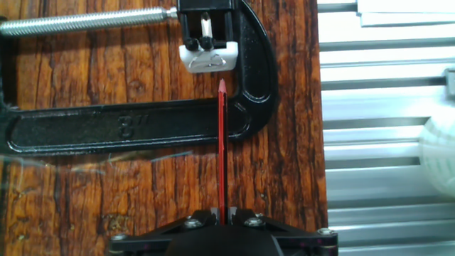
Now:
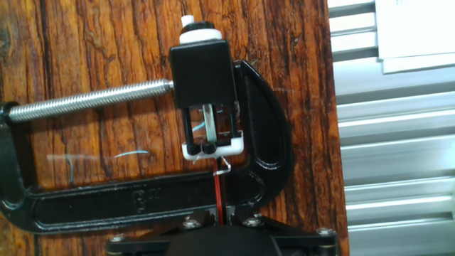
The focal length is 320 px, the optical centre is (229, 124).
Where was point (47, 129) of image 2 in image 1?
[35, 52]
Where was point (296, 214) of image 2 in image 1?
[277, 152]
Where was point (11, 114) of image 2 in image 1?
[2, 27]
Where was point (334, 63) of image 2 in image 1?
[319, 14]
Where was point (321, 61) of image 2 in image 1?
[308, 10]
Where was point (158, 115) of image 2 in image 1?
[151, 47]
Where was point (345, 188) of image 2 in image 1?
[324, 129]
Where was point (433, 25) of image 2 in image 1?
out of view
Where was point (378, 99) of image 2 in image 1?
[355, 49]
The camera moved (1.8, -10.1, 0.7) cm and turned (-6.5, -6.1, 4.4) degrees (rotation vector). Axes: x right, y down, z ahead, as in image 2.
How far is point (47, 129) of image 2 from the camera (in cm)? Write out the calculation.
Same point in image 1: (35, 52)
Lens distortion: small
Corrected for the turn = (35, 52) rotated by (6.5, 6.1, -4.4) degrees = (68, 32)
Parallax in y = 32 - 129 = -97 px
Pixels from centre = 32 - 124 = -92 px
Depth = (focal length * move down - pixels from centre * move ahead) / parallax = (320 * (-10.1) - (-92) * 0.7) / (-97) = (-3232 - (-64.4)) / (-97) = -3167.6 / (-97) = 32.7 cm
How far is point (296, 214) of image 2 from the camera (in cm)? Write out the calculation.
Same point in image 1: (277, 152)
Lens distortion: small
Corrected for the turn = (277, 152) rotated by (6.5, 6.1, -4.4) degrees = (313, 111)
Parallax in y = 111 - 214 = -103 px
Pixels from centre = 111 - 124 = -13 px
Depth = (focal length * move down - pixels from centre * move ahead) / parallax = (320 * (-10.1) - (-13) * 0.7) / (-103) = (-3232 - (-9.1)) / (-103) = -3222.9 / (-103) = 31.3 cm
